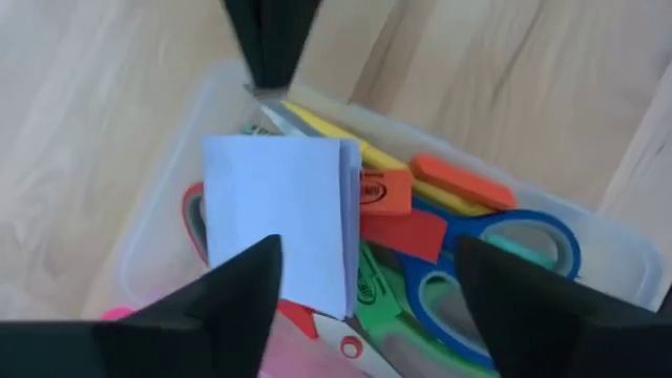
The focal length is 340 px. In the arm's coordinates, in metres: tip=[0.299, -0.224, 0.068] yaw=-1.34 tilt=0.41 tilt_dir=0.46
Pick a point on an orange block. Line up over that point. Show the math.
Orange block: at (383, 194)
Going straight down, the gripper lands at: (370, 239)
Gap right in the image ≈ 0.006 m
Gap up in the image ≈ 0.020 m
Image right, in the arm's axes = (cos(yaw), sin(yaw)) = (cos(-1.34), sin(-1.34)) = (0.229, -0.973)
Image up, in the arm's axes = (-sin(yaw), cos(yaw)) = (0.973, 0.229)
Move = gap right × image right + gap up × image up = 0.006 × (0.229, -0.973) + 0.020 × (0.973, 0.229) = (0.021, -0.001) m
Goal = tip + move = (0.299, -0.224) + (0.021, -0.001) = (0.320, -0.225) m
Distance to move = √(0.021² + (-0.001)²) = 0.021 m
Lined up already (within 0.02 m)? 0.021 ≥ 0.02, so no
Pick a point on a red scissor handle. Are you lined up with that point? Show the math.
Red scissor handle: at (193, 210)
Going straight down, the gripper lands at: (370, 239)
Gap right in the image ≈ -0.098 m
Gap up in the image ≈ 0.013 m
Image right, in the arm's axes = (cos(yaw), sin(yaw)) = (cos(-1.34), sin(-1.34)) = (0.229, -0.973)
Image up, in the arm's axes = (-sin(yaw), cos(yaw)) = (0.973, 0.229)
Move = gap right × image right + gap up × image up = -0.098 × (0.229, -0.973) + 0.013 × (0.973, 0.229) = (-0.010, 0.098) m
Goal = tip + move = (0.299, -0.224) + (-0.010, 0.098) = (0.289, -0.126) m
Distance to move = √((-0.010)² + 0.098²) = 0.099 m
Lined up (within 0.02 m)? 0.099 ≥ 0.02, so no
